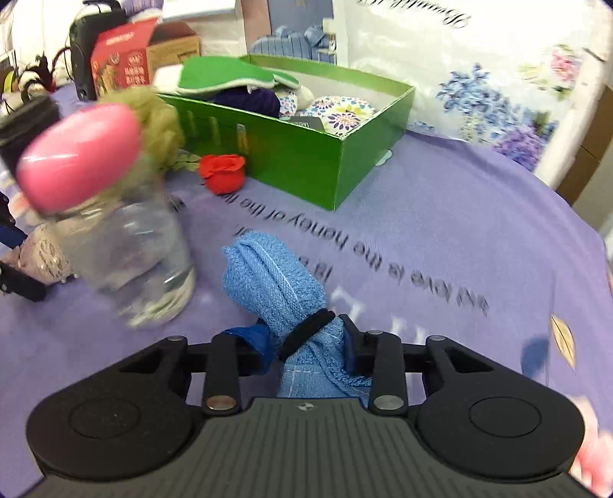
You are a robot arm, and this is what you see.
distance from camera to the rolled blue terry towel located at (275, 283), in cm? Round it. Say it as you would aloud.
thirteen centimetres

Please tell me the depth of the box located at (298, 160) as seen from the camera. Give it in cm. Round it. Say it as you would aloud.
twenty-two centimetres

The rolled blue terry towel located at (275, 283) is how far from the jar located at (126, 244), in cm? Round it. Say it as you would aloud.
seven centimetres

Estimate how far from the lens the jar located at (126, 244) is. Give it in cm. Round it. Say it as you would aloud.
eleven centimetres

